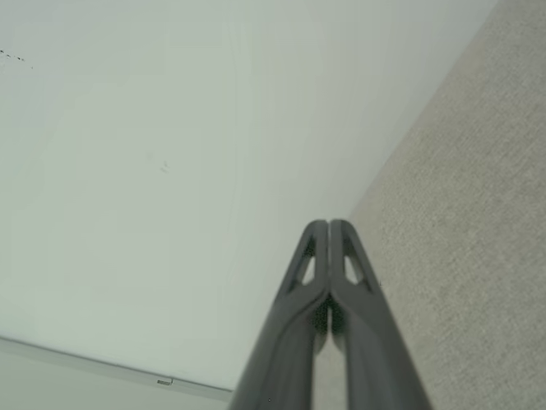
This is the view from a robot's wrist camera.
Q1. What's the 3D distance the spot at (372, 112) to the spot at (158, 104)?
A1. approximately 32.6 cm

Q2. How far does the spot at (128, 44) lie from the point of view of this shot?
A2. approximately 59.5 cm

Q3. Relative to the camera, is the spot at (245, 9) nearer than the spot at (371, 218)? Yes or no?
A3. no

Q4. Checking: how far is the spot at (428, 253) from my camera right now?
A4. approximately 27.1 cm

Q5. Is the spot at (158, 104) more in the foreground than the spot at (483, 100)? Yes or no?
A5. no

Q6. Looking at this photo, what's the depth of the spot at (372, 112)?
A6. approximately 60.5 cm

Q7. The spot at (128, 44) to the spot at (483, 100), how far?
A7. approximately 49.8 cm

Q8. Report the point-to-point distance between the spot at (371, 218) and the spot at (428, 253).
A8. approximately 13.4 cm

